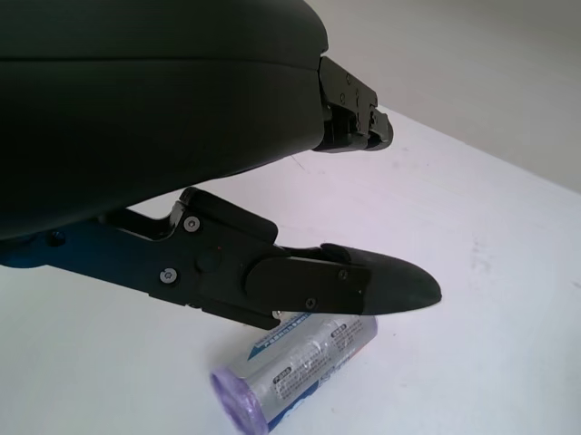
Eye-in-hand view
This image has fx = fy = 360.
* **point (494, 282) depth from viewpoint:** 0.32 metres
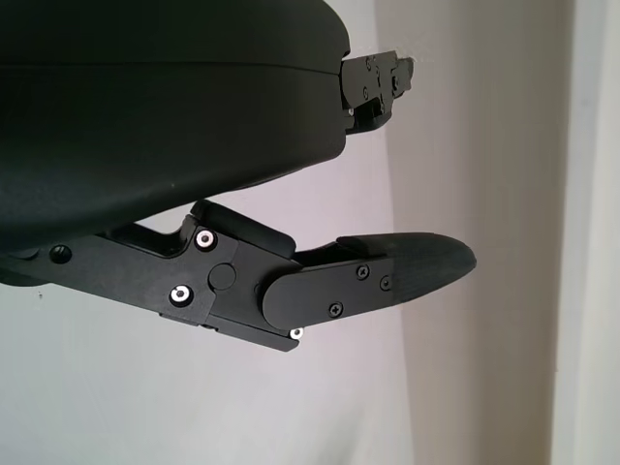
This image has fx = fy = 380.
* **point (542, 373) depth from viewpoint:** 0.52 metres
